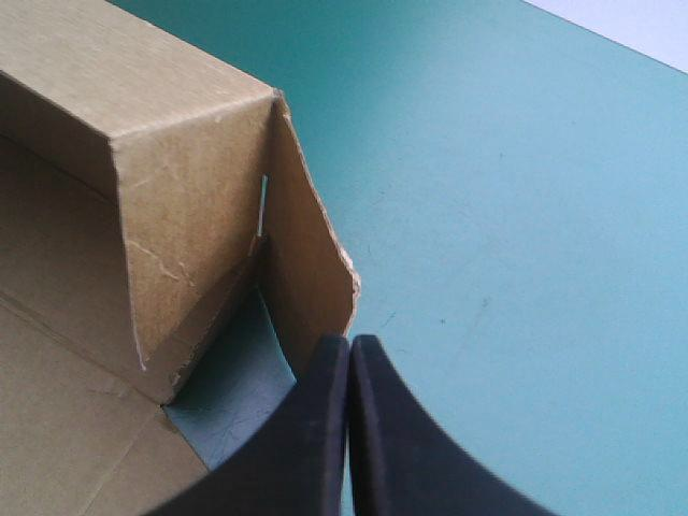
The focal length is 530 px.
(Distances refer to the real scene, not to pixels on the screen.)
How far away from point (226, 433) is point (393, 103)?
0.310 m

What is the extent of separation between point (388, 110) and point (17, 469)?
0.377 meters

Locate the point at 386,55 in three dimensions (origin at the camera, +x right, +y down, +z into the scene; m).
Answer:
(0.042, -0.171, 0.513)

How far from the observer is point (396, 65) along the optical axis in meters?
0.508

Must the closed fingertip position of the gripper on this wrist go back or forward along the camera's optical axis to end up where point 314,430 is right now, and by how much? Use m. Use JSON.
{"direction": "back", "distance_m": 0.042}

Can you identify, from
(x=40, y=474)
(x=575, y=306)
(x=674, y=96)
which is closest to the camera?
(x=40, y=474)

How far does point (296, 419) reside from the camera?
8.3 centimetres

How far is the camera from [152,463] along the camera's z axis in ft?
1.040

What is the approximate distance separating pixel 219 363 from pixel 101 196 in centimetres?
15.3

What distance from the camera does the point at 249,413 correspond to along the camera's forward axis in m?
0.337

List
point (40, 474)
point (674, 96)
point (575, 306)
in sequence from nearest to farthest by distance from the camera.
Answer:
1. point (40, 474)
2. point (575, 306)
3. point (674, 96)

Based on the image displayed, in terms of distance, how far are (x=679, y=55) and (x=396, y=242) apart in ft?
1.319

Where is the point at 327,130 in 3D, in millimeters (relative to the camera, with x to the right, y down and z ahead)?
(-13, -88, 458)

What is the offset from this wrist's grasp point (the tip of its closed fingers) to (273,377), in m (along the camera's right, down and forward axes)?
(-0.047, 0.063, 0.228)

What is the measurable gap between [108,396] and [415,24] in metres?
0.435

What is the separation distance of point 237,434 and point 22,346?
0.479 feet

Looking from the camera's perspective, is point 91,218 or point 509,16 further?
point 509,16

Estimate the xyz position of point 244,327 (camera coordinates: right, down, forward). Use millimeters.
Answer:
(-67, 65, 364)

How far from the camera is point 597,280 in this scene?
421mm

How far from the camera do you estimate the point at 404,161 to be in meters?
0.452

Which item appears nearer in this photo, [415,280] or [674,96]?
[415,280]

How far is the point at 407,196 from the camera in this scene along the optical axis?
43.5cm

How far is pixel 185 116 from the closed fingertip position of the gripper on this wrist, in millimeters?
114

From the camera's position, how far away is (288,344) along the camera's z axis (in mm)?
343

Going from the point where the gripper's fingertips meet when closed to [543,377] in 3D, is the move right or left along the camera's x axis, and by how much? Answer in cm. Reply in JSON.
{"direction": "right", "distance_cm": 13.9}

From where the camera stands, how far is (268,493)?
63mm

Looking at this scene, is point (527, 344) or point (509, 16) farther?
point (509, 16)
